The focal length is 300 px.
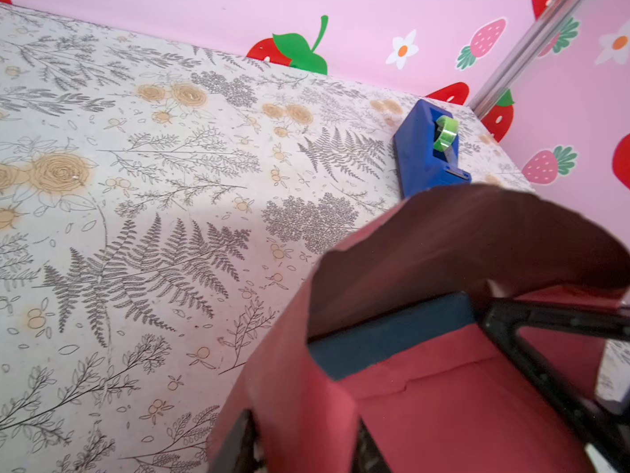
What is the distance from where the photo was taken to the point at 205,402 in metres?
0.20

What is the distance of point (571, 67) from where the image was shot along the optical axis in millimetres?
614

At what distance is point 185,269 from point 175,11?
0.37 m

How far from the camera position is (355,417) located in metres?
0.07

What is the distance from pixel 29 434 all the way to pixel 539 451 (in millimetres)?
254

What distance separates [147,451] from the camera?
0.17 m

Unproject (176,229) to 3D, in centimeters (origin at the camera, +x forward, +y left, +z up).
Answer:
(25.9, 12.4, 0.5)

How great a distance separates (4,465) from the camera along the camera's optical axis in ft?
0.47

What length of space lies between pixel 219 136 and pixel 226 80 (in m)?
0.11

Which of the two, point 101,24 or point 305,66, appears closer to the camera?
point 101,24

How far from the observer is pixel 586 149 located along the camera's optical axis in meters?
0.59

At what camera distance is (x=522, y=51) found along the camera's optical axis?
2.189ft

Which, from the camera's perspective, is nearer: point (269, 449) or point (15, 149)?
point (269, 449)

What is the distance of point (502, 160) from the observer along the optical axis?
2.037 ft

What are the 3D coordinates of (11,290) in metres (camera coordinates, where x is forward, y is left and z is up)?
(0.186, 0.203, -0.034)

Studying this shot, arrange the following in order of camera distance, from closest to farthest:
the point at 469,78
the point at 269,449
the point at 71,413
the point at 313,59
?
the point at 269,449
the point at 71,413
the point at 313,59
the point at 469,78

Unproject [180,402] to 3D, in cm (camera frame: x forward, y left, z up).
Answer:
(19.0, 9.1, -10.4)

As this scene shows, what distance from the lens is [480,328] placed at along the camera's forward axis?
5.97 inches

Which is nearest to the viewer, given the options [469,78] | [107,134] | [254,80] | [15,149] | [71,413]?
[71,413]

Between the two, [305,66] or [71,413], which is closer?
[71,413]

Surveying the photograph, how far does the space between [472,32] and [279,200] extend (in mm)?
551

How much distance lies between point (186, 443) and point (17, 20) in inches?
17.60

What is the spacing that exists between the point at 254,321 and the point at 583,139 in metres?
0.69
